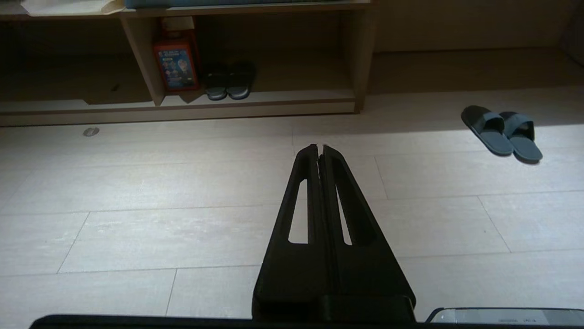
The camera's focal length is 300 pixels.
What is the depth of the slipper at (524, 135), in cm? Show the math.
Actual size ≈ 9.3 cm
Edges: (508, 140), (534, 133)
Size in pixels = √((534 - 508)² + (140 - 133)²) = 27 px
Distance from the camera = focal length · actual size / size in pixels = 300 · 9.3 / 27 = 103.3 cm
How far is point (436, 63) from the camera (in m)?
1.501
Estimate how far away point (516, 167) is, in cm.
100.8
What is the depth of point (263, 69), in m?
1.354
